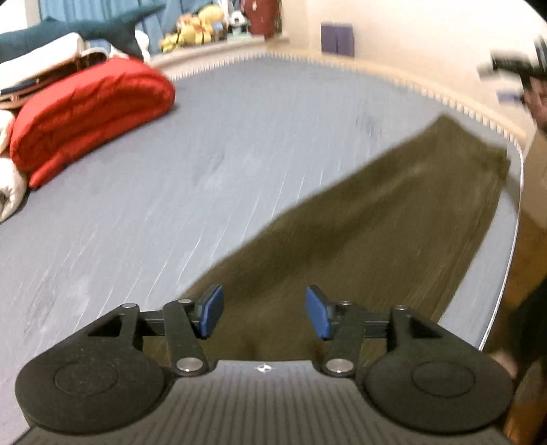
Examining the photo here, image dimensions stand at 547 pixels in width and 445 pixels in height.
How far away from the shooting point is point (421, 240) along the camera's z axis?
13.31 inches

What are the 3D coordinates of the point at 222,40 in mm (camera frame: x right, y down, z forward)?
(-276, -1173, 1234)

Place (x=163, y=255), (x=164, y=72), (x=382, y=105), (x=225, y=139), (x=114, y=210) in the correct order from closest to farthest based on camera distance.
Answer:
(x=163, y=255) < (x=114, y=210) < (x=225, y=139) < (x=382, y=105) < (x=164, y=72)

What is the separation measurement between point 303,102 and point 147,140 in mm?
493

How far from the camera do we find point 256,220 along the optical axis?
1.337 ft

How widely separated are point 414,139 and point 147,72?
0.781 m

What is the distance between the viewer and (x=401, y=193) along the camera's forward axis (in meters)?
0.394

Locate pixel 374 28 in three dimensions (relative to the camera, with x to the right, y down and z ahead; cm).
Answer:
(63.5, -119.0, 103.9)

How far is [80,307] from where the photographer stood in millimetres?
311

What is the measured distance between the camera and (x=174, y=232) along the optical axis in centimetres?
40.5

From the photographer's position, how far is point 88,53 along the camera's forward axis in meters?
0.522

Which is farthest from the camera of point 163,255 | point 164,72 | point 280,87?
point 164,72

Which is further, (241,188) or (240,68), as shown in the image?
(240,68)

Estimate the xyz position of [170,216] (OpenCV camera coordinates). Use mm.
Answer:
(-171, -25, 430)

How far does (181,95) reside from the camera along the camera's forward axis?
891mm

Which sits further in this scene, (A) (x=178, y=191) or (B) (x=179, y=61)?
(B) (x=179, y=61)

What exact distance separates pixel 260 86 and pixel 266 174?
1.922 ft

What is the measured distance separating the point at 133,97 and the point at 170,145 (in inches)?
9.63

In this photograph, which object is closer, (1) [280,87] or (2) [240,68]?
(1) [280,87]

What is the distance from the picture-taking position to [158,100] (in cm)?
69.2

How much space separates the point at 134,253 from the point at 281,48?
156.9 centimetres

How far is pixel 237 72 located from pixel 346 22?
82.6 centimetres

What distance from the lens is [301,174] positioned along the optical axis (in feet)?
1.582
